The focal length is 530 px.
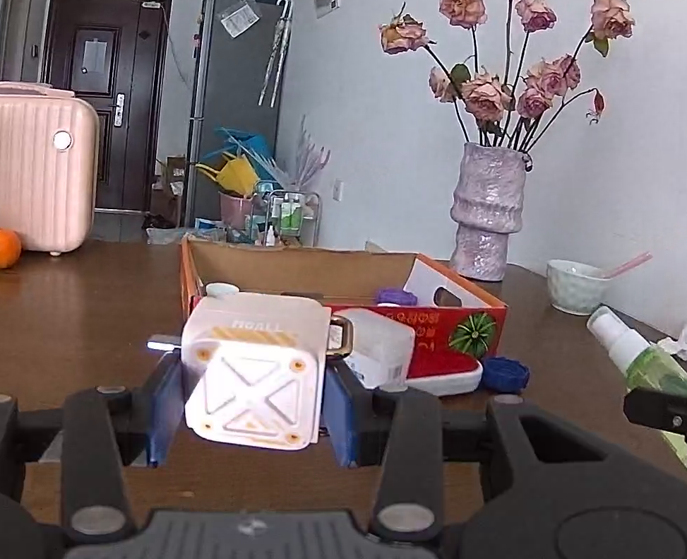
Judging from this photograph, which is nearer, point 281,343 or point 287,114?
point 281,343

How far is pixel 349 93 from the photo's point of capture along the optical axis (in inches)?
84.34

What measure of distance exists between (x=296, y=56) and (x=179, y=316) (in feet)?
8.841

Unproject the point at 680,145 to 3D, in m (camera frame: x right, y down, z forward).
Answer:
(0.567, -0.201, 0.722)

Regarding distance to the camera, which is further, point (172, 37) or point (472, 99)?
point (172, 37)

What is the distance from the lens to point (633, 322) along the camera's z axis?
0.792 meters

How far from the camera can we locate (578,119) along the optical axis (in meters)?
0.951

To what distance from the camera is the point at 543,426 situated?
3.61 inches

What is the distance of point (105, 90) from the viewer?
420.3cm

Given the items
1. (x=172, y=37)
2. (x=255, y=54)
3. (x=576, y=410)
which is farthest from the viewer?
(x=172, y=37)

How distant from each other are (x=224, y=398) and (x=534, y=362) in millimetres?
523

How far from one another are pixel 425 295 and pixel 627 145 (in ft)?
1.655

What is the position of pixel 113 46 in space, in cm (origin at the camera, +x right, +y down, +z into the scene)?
(-203.3, -210.0, 411.3)

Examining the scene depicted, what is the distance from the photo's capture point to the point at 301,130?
9.052ft

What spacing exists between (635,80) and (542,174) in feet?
1.020

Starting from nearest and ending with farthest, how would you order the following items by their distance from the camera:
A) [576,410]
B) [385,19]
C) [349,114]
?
1. [576,410]
2. [385,19]
3. [349,114]

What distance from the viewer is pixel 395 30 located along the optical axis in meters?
0.692

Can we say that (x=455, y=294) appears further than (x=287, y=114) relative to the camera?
No

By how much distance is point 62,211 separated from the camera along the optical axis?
666 mm

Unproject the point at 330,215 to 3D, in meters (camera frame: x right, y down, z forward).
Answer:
(-0.055, -0.280, 2.329)

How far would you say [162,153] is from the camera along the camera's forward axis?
453.9 cm

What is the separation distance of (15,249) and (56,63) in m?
4.405

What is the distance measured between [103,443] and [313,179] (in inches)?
99.11
